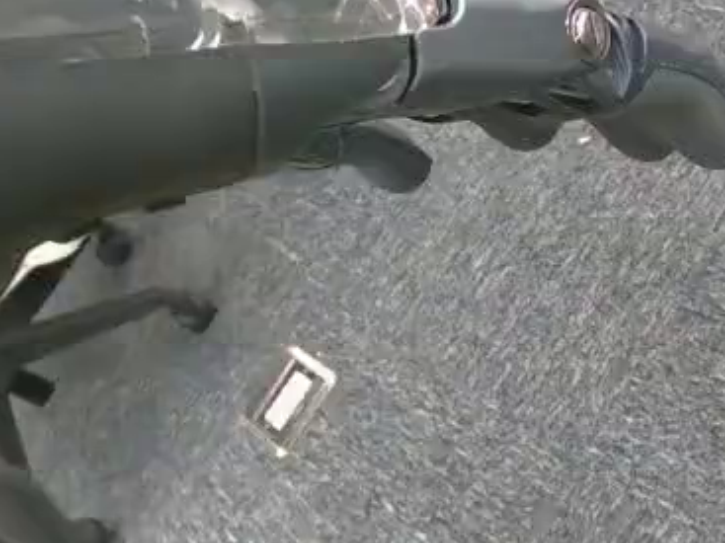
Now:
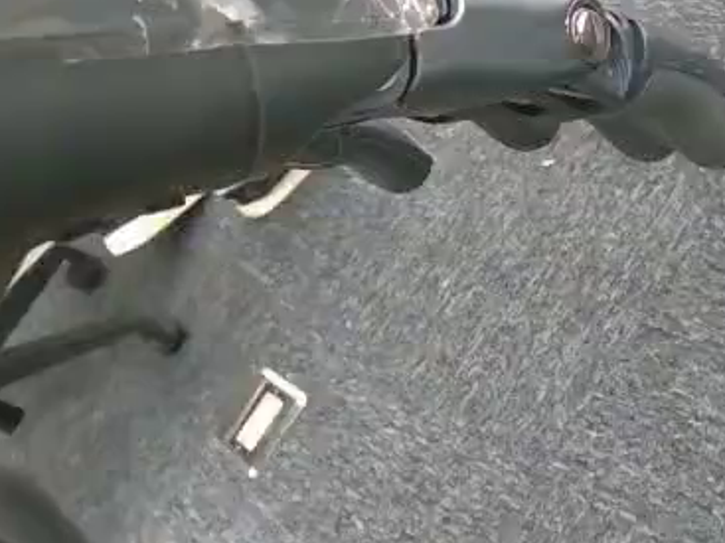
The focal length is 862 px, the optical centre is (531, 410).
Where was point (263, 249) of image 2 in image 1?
[292, 226]
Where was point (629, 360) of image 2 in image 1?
[667, 344]
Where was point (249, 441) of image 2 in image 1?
[278, 420]
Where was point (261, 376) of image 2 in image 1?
[290, 354]
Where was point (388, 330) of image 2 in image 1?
[419, 310]
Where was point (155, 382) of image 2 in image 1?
[183, 358]
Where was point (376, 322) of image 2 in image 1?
[406, 301]
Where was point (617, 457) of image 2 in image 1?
[654, 443]
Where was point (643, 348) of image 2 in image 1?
[681, 332]
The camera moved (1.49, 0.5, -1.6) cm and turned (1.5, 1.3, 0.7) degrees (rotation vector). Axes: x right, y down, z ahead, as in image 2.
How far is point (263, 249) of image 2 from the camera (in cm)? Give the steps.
In image 1: (292, 226)
Lens distortion: small
Without the rotation = (292, 226) rotated by (-1.5, -1.3, -0.7) degrees = (270, 251)
Disparity in x = 270 − 263 = 7 px, too small to triangulate
Depth ≈ 120.6 cm
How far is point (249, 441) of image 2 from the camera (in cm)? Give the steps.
In image 1: (278, 420)
Lens distortion: small
Without the rotation = (278, 420) rotated by (-1.5, -1.3, -0.7) degrees = (257, 446)
Disparity in x = 257 − 249 = 8 px, too small to triangulate
Depth ≈ 105.3 cm
